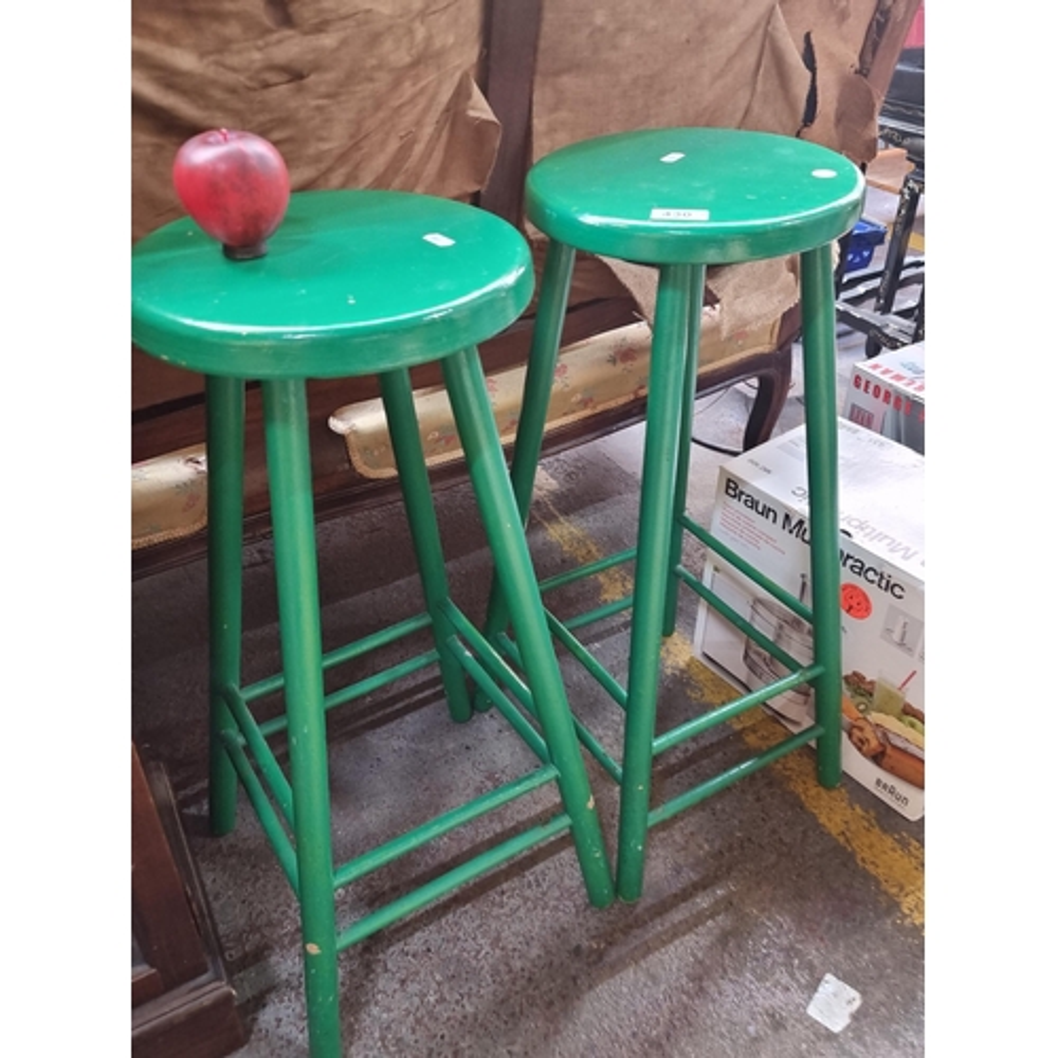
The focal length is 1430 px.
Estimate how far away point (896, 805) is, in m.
1.632
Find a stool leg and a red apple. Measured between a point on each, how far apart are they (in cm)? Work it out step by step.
Stool leg: at (650, 570), depth ≈ 132.8 cm
Red apple: at (233, 189), depth ≈ 104.6 cm
Difference across the image ≈ 43.8 cm
Depth difference = 132.8 - 104.6 = 28.2 cm
Straight-line distance = √(difference across the image² + depth difference²) = √(43.8² + 28.2²) = 52.1 cm
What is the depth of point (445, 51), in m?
1.441
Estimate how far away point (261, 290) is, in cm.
107.4
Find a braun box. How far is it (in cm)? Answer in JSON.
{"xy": [864, 597], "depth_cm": 156.3}
